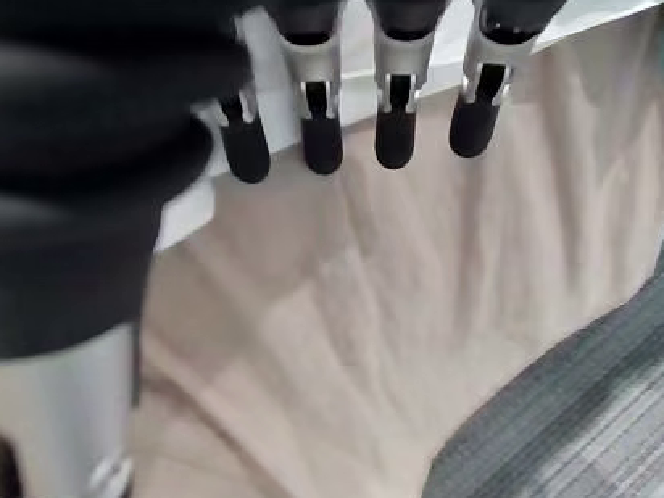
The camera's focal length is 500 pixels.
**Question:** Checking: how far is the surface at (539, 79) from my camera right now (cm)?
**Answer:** That's 23.3 cm.

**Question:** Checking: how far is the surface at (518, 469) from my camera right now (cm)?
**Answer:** That's 52.1 cm.

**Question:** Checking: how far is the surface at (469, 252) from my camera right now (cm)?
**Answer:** That's 25.9 cm.

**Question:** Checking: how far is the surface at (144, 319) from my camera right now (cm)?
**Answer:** That's 20.7 cm.

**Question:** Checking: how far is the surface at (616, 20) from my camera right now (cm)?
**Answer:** That's 22.9 cm.

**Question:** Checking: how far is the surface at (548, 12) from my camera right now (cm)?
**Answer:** That's 9.5 cm.

